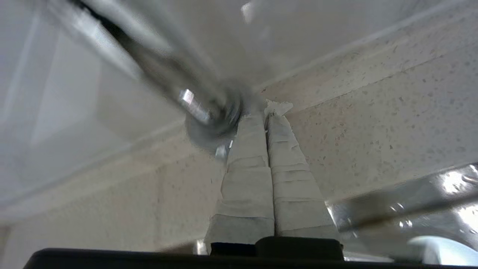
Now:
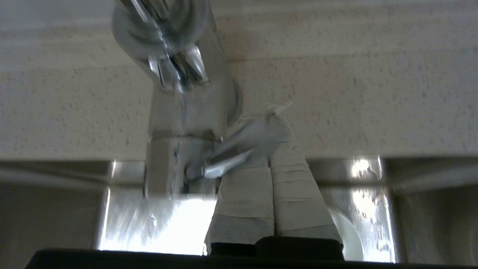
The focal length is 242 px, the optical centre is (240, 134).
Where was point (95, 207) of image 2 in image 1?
out of view
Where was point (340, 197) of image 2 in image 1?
[443, 220]
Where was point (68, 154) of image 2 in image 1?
[166, 243]
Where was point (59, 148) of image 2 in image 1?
[157, 240]
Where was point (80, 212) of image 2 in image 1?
out of view
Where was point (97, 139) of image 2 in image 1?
[186, 223]
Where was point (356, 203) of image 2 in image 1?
[467, 223]
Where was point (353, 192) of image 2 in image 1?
[458, 211]
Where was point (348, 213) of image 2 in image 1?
[462, 237]
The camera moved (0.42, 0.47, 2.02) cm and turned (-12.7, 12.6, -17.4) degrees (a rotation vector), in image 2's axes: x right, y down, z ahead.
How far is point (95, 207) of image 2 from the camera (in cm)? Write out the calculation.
In image 1: out of view, so can't triangulate
Depth by eye ~ 40.1 cm
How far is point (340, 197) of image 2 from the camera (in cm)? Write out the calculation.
In image 1: (443, 220)
Lens distortion: small
Corrected for the turn = (443, 220) rotated by (12.7, -12.6, 17.4) degrees = (337, 195)
Shift in x = 337 - 340 = -3 px, too small to triangulate
Depth by eye ~ 37.9 cm
